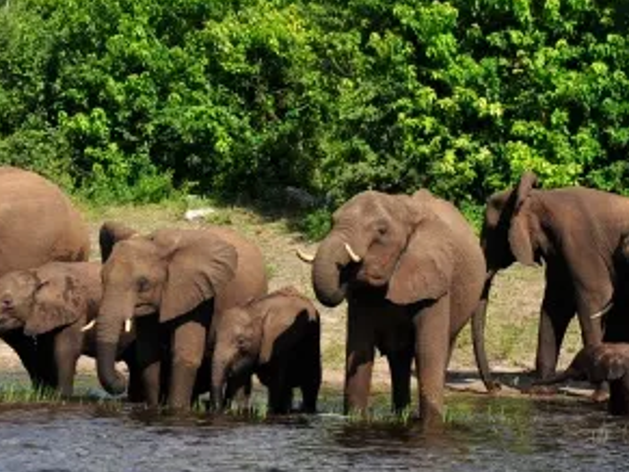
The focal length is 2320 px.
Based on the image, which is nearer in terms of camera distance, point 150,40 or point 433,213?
point 433,213

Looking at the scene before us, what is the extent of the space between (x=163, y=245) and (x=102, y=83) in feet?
69.0

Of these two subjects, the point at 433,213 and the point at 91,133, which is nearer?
the point at 433,213

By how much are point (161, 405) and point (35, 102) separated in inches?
853

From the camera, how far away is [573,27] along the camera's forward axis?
120ft

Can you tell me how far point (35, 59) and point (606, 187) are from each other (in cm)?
1340

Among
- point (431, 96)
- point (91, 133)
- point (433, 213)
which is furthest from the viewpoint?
point (91, 133)

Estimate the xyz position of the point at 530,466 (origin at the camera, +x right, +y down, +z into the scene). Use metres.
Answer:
(1.82, 1.94, 19.81)

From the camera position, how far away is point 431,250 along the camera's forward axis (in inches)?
868

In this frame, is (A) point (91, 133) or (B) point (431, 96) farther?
(A) point (91, 133)

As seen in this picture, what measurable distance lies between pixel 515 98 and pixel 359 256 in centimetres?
1516

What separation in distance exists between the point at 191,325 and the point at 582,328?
5.89 metres

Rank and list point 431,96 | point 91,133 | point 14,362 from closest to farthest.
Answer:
point 14,362 → point 431,96 → point 91,133

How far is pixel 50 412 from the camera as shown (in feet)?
73.8

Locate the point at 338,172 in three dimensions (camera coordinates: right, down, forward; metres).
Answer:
(0.38, -1.04, 37.78)

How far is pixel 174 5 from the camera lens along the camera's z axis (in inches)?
1774

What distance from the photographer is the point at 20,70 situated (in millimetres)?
45231

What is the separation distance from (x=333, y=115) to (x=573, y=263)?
11.8m

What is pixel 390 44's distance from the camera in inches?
1463

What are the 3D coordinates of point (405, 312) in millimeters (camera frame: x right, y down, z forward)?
(876, 743, 22632)

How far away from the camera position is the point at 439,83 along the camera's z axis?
37171mm

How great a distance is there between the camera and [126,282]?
75.2 feet

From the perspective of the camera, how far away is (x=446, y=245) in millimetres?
22215
